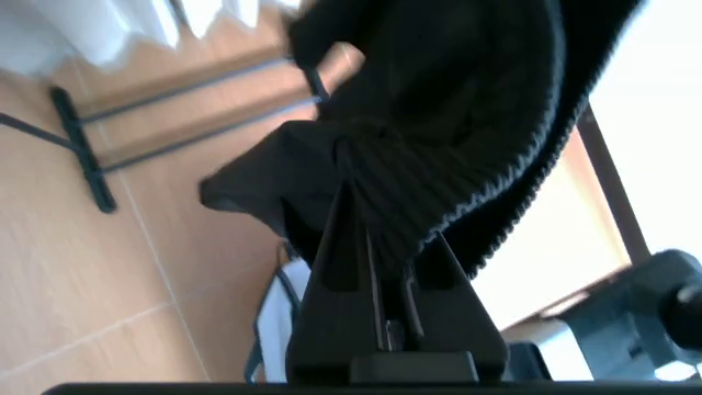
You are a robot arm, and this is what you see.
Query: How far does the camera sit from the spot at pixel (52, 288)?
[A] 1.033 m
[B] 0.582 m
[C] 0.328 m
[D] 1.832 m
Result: [A]
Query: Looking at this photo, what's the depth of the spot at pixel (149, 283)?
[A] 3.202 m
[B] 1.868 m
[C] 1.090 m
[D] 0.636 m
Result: [C]
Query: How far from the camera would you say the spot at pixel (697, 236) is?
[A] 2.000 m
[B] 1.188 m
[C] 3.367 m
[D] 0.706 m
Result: [B]
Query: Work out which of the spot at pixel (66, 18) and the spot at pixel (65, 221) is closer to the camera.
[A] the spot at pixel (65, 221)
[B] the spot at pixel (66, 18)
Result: [B]
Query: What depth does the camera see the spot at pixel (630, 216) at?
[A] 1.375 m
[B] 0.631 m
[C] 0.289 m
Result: [A]
